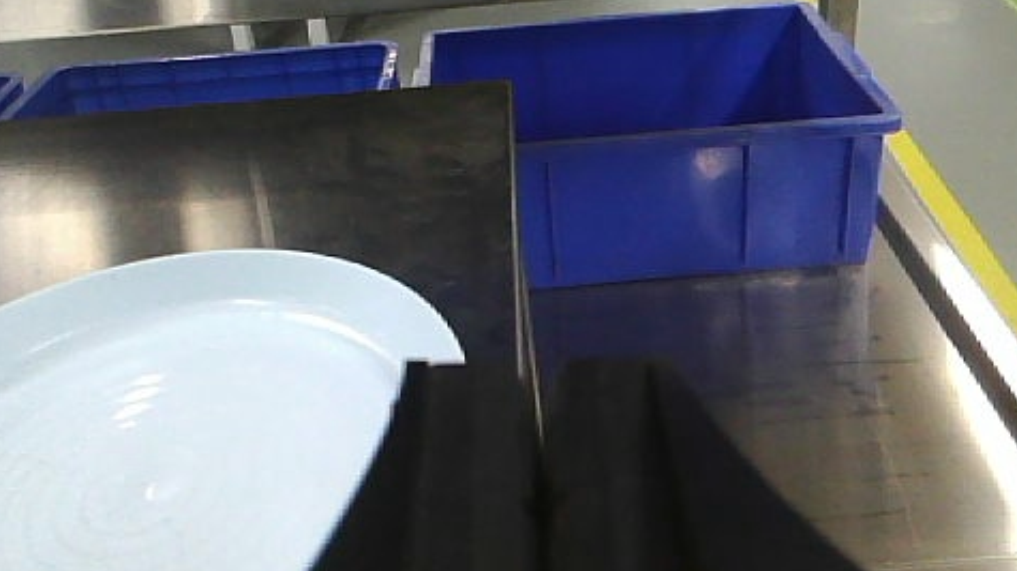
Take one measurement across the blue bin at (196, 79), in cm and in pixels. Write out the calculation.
Physical span ≈ 38.2 cm
Edges: (27, 94), (394, 63)
Apparent span = √((394 - 27)² + (94 - 63)²) = 368 px
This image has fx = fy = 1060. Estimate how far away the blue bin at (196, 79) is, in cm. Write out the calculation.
Distance = focal length × physical span / apparent span = 1060 × 38.2 / 368 = 110.0 cm
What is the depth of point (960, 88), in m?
2.598
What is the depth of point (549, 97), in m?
1.285
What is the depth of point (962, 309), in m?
1.034
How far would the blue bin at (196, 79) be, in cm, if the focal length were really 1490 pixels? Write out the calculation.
Distance = focal length × physical span / apparent span = 1490 × 38.2 / 368 = 154.7 cm
